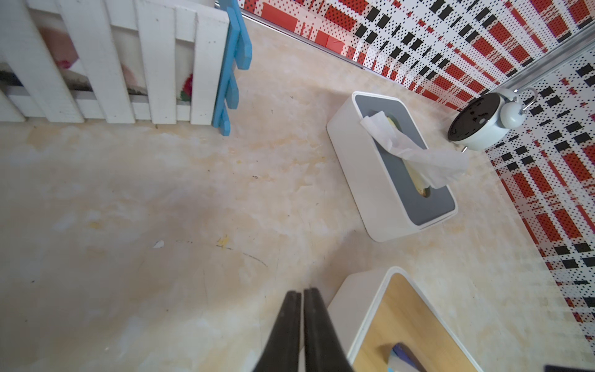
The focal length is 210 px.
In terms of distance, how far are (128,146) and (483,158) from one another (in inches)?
30.37

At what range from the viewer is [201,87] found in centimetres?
17.3

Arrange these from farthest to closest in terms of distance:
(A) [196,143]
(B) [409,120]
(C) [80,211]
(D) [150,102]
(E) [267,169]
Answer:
(B) [409,120], (E) [267,169], (A) [196,143], (D) [150,102], (C) [80,211]

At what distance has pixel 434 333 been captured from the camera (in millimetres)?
178

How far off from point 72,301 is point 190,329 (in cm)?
7.2

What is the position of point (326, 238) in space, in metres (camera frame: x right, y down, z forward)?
(0.030, 0.058, 0.236)

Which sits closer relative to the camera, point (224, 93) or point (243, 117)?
point (224, 93)

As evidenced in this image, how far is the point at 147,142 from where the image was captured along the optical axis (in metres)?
0.185

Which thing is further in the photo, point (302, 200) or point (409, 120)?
point (409, 120)

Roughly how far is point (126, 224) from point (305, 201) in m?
0.161

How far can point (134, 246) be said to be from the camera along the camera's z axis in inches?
6.03

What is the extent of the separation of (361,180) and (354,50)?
0.347 m

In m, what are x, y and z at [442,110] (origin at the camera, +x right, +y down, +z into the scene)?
(0.393, -0.190, 0.579)

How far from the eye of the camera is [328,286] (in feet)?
0.701

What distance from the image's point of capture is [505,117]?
1.355 ft

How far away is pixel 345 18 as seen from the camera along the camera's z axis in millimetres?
416

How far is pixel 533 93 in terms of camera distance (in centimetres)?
58.6

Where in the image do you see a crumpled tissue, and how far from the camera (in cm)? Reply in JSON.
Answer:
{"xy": [415, 154], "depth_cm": 22.8}
